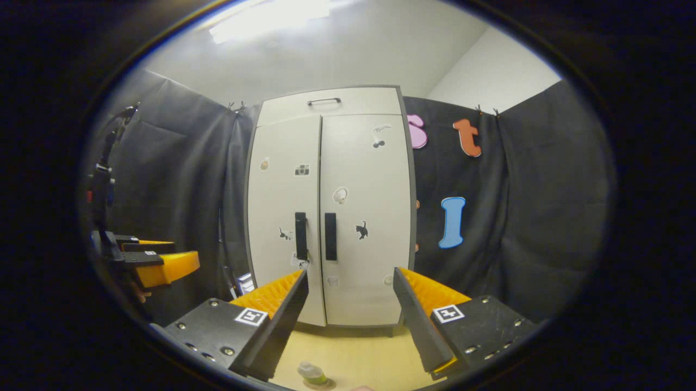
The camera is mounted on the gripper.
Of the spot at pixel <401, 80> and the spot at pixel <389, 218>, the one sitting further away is the spot at pixel <401, 80>.
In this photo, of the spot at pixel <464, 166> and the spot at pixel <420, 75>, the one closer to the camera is the spot at pixel <464, 166>.
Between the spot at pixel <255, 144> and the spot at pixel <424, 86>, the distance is 244.0 cm.
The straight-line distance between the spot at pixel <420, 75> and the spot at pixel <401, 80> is 27.4 cm.
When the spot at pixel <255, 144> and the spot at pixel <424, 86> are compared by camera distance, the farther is the spot at pixel <424, 86>.
